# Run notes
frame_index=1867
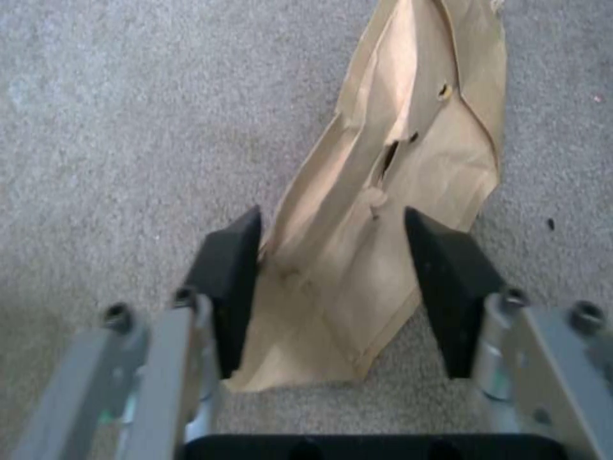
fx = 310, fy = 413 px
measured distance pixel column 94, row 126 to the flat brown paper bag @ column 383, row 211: 186 mm
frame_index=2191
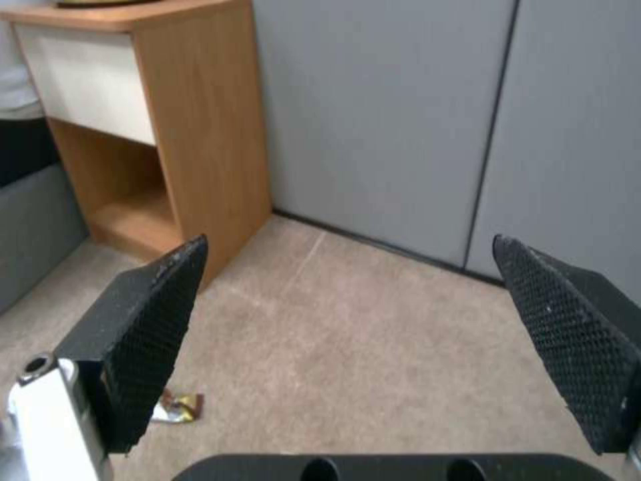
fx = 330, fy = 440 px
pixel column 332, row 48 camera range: 691 mm
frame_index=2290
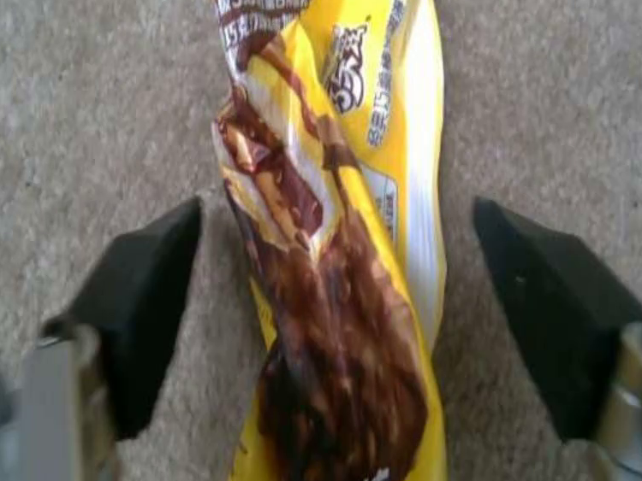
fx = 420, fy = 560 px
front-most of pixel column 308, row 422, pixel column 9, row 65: Pixel column 308, row 422
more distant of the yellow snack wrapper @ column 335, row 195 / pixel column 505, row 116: Pixel column 505, row 116
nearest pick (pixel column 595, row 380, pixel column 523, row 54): Pixel column 595, row 380
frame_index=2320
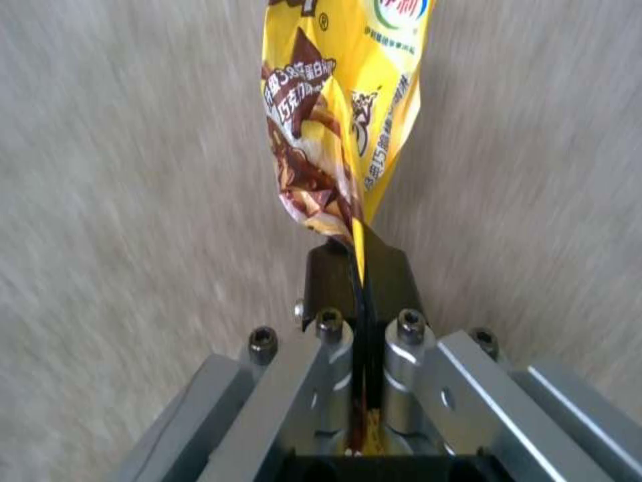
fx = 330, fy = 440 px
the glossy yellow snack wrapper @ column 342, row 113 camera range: 122 mm
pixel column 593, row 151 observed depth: 149 mm
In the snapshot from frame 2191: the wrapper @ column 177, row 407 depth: 553 mm
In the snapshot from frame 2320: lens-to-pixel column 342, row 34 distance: 124 mm
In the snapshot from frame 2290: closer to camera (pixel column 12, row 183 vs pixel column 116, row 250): Pixel column 116, row 250
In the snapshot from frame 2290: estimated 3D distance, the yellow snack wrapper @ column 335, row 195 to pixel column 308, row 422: 40 mm
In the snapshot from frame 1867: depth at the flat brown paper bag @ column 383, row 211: 146 mm
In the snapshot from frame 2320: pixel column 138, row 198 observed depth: 156 mm
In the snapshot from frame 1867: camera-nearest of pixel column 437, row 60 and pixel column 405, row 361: Pixel column 437, row 60
